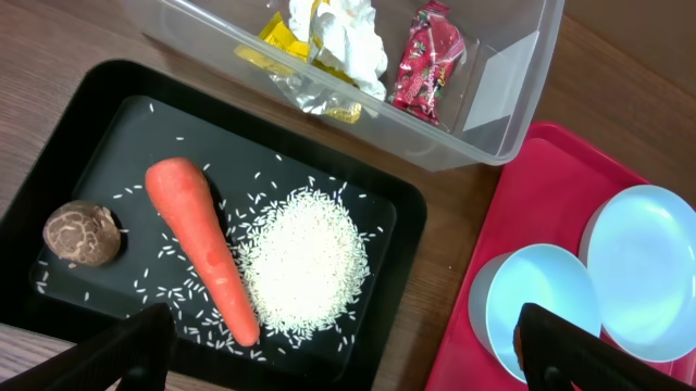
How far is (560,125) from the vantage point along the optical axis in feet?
1.27

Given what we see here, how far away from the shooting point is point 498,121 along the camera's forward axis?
27.9cm

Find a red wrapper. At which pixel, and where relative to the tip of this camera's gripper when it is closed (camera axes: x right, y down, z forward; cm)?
(429, 60), offset (7.4, -15.8, 22.4)

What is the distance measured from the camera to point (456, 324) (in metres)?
0.33

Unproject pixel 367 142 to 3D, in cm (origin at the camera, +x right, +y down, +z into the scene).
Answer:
(1.7, -5.0, 32.7)

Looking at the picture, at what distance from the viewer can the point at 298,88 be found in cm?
26.1

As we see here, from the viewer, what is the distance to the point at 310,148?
0.29m

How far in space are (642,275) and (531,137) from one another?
200 mm

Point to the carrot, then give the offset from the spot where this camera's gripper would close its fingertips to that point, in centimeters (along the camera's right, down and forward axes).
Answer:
(201, 244), offset (-10.4, 0.1, 15.8)

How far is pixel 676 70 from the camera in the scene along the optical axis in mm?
447

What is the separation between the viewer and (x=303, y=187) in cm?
30.4

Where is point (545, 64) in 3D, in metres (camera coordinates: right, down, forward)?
(0.147, -0.099, 0.261)

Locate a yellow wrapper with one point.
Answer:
(276,39)

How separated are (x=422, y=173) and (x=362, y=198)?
6.7 cm

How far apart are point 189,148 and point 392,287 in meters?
0.20

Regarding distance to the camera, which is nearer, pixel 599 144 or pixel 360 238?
pixel 360 238

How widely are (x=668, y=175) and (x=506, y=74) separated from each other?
0.29 metres

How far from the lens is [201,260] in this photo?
254 millimetres

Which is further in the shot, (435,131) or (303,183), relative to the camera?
(303,183)

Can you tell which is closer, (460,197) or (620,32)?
(460,197)
